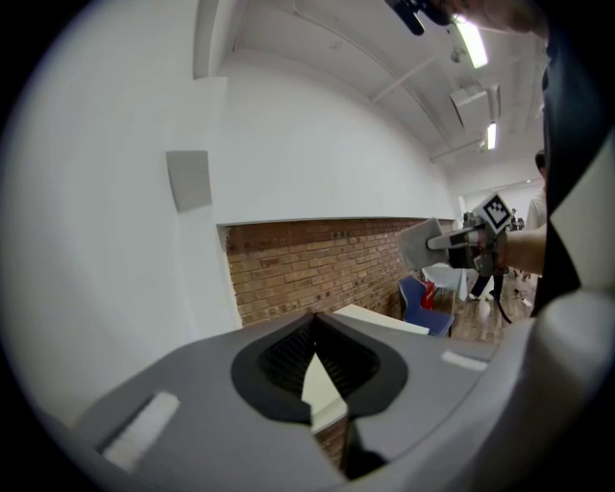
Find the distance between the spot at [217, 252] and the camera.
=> In camera coordinates, the spot at [217, 252] has a depth of 21.9 inches.
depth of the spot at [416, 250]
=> The z-distance from the camera to the spot at [416, 250] is 11.1 inches.
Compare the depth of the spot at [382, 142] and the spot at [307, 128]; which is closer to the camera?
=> In the depth comparison of the spot at [382, 142] and the spot at [307, 128], the closer one is the spot at [307, 128].
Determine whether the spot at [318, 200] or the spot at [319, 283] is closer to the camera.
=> From the camera's viewpoint, the closer of the spot at [318, 200] and the spot at [319, 283] is the spot at [318, 200].
